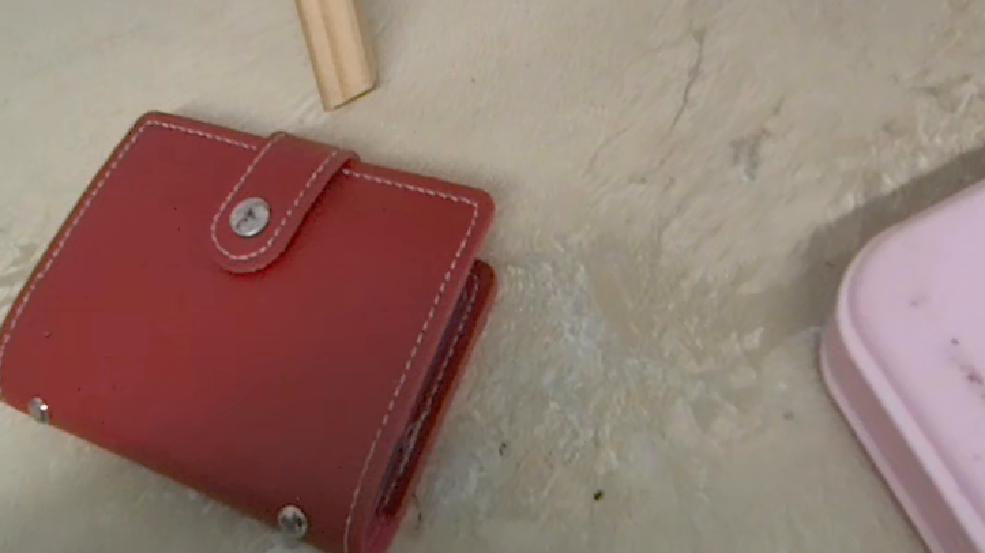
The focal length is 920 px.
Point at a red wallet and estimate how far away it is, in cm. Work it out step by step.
Position in the image: (249, 305)
Edge pixels: (177, 479), (320, 143)
Size in pixels = √((320 - 177)² + (479 - 143)²) = 365 px
True size ≈ 8.0 cm
Distance from the camera = focal length × true size / size in pixels = 920 × 8.0 / 365 = 20.2 cm
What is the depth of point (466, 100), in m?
0.243
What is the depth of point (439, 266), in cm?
20.4
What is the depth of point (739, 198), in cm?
21.1
